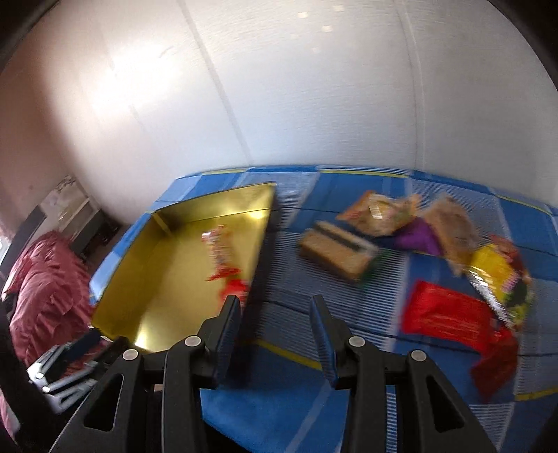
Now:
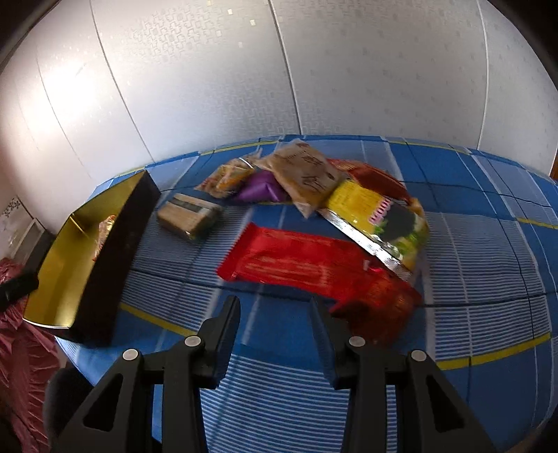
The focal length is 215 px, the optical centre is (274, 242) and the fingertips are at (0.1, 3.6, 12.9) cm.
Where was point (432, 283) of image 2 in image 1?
[523, 338]
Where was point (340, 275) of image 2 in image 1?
[483, 332]
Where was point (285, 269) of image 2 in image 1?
[451, 325]
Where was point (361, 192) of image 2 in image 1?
[500, 262]
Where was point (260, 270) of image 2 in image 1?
[434, 325]
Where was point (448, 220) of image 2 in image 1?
[536, 286]
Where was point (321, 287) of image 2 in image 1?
[473, 342]
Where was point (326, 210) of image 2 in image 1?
[468, 271]
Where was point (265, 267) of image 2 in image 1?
[437, 323]
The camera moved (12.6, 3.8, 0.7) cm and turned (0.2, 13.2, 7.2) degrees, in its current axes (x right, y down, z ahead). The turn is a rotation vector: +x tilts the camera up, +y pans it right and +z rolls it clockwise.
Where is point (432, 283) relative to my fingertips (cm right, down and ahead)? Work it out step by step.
Match in image 1: (523, 338)
Lens distortion: too large to triangulate
Estimated depth ≈ 13.5 cm
Right of the camera ≈ 12.6 cm
Down from the camera ≈ 3.3 cm
Offset = (right, down, depth) − fingertips = (12.6, 3.3, 13.5) − (0.1, 3.6, 12.9) = (12.5, -0.3, 0.6) cm
Between the fingers? no
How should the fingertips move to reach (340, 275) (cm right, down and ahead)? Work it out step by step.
Match in image 1: (483, 332)
Lens distortion: too large to triangulate
Estimated depth ≈ 15.0 cm
Right of the camera ≈ 4.8 cm
Down from the camera ≈ 2.4 cm
Offset = (right, down, depth) − fingertips = (4.8, 2.4, 15.0) − (0.1, 3.6, 12.9) = (4.7, -1.2, 2.1) cm
Between the fingers? no
